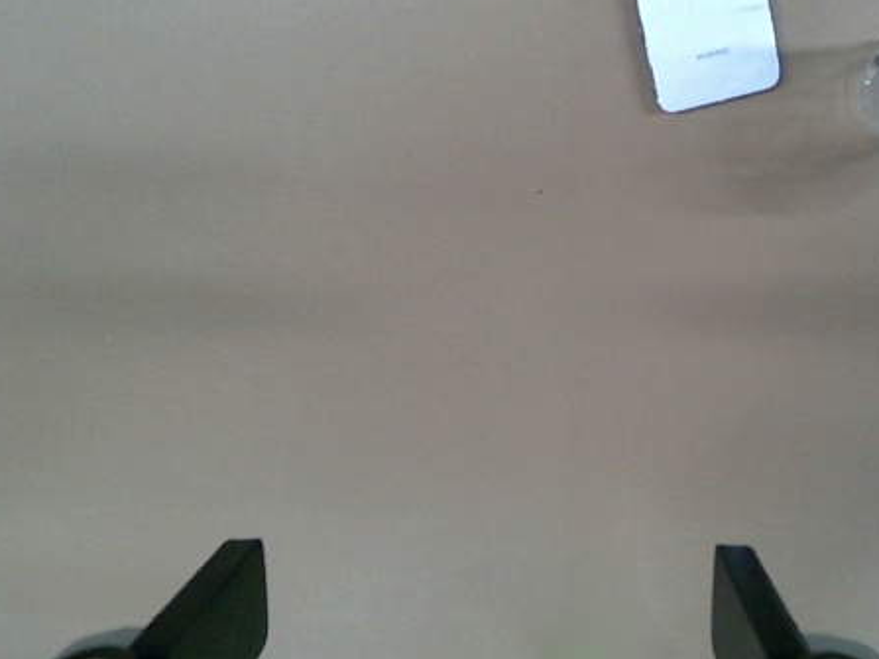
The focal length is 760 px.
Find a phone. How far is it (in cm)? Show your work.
Pixel: (703, 22)
Edges: (644, 41), (771, 13)
Size in pixels = √((771 - 644)² + (41 - 13)²) = 130 px
Physical size ≈ 7.6 cm
Depth = focal length · physical size / size in pixels = 760 · 7.6 / 130 = 44.4 cm
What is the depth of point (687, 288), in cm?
51.9
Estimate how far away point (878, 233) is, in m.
0.494
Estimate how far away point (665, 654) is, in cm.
63.9
